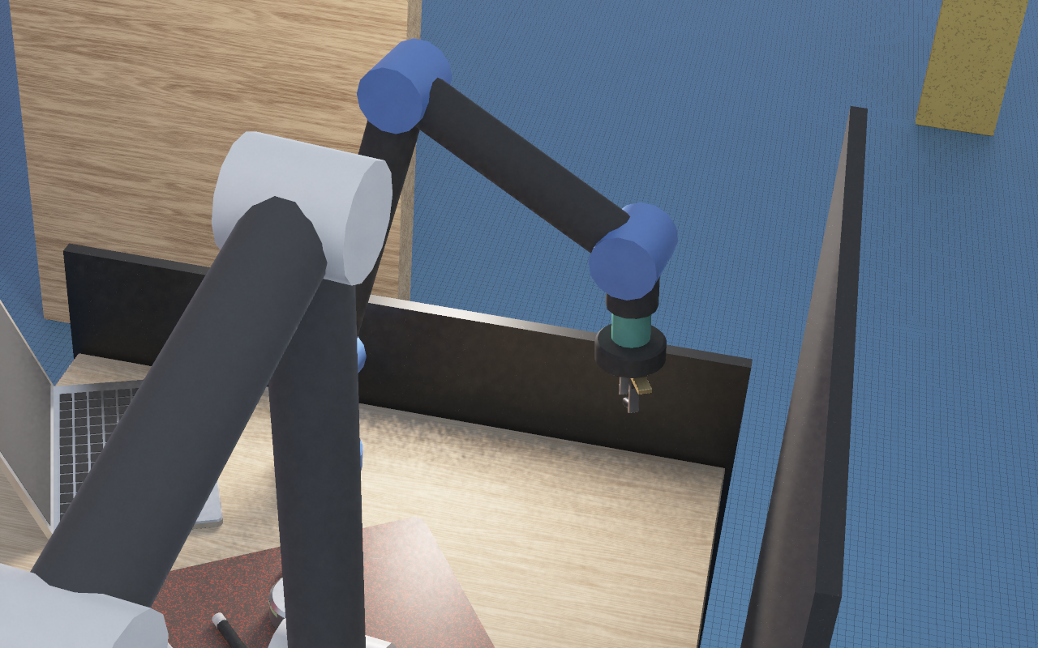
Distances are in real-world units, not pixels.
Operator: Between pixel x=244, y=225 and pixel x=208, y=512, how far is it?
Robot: 0.88m.
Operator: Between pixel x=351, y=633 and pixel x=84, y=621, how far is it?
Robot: 0.63m.
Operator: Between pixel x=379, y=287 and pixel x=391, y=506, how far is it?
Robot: 1.47m.
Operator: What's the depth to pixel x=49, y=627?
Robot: 1.00m.
